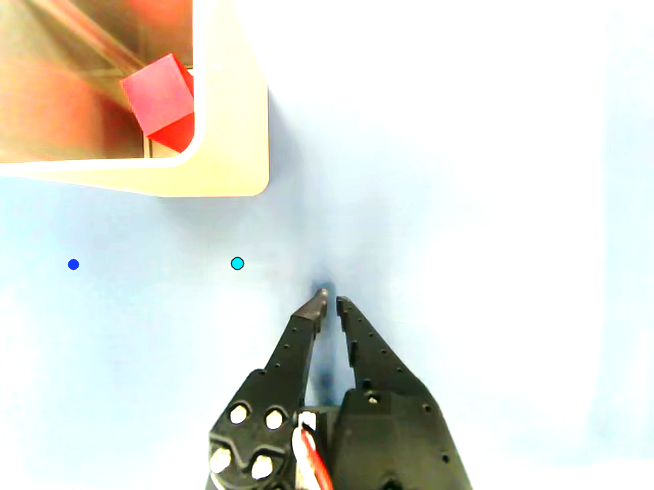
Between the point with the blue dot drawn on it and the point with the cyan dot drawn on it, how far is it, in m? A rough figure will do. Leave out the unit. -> 0.11
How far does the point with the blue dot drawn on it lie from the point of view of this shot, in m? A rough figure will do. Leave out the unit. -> 0.17
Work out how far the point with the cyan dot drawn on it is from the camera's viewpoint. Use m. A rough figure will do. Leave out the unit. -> 0.16
